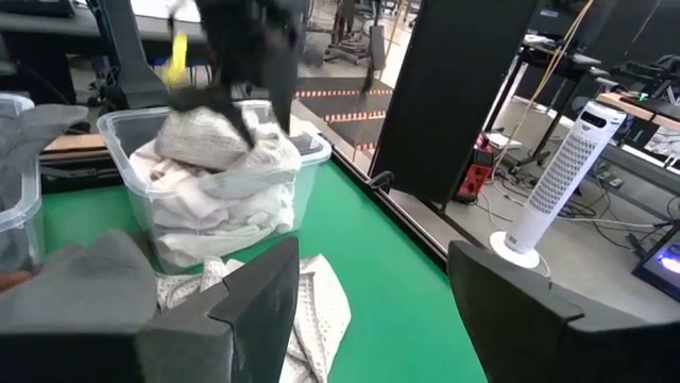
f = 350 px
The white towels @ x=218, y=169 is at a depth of 42.9 centimetres.
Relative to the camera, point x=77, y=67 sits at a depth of 72.4 centimetres.
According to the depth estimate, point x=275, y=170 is 41.9 centimetres from the camera.
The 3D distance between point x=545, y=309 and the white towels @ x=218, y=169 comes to 41.8 centimetres.
